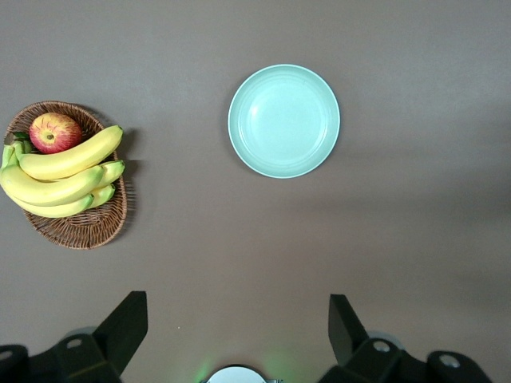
width (the plate at (284, 115))	19.9 cm
the plate at (284, 115) depth (from camera)	56.8 cm
real distance the basket at (89, 229) to the plate at (284, 115)	44.3 cm
